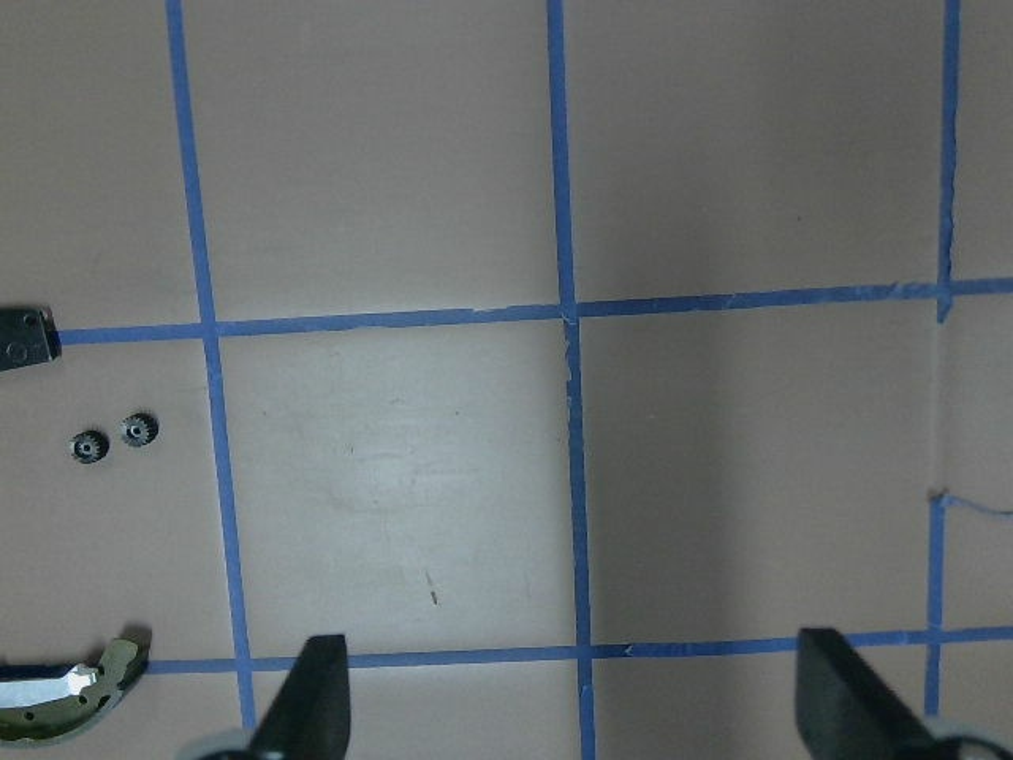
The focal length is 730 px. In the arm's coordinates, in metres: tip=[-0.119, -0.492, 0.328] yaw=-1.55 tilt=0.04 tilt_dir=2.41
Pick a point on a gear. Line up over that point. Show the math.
Gear: pixel (89, 447)
Going straight down, the gripper lands at: (543, 401)
Offset right in the image ≈ -0.307 m
Offset up in the image ≈ -0.027 m
Image right, in the arm's axes = (cos(yaw), sin(yaw)) = (cos(-1.55), sin(-1.55)) = (0.021, -1.000)
Image up, in the arm's axes = (-sin(yaw), cos(yaw)) = (1.000, 0.021)
Move = offset right × image right + offset up × image up = -0.307 × (0.021, -1.000) + (-0.027) × (1.000, 0.021) = (-0.033, 0.306) m
Target = tip + move = (-0.119, -0.492) + (-0.033, 0.306) = (-0.152, -0.186) m
Length of the move = √((-0.033)² + 0.306²) = 0.308 m
Lined up before moving (within 0.02 m)? 0.308 ≥ 0.02, so no
